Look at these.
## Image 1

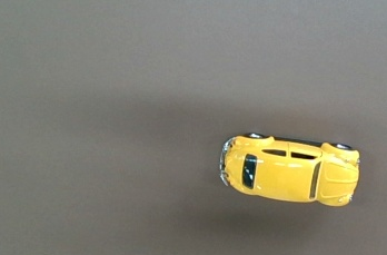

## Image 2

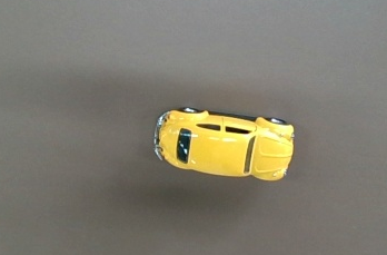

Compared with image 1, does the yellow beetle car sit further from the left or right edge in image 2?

Right

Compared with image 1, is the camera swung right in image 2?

Yes

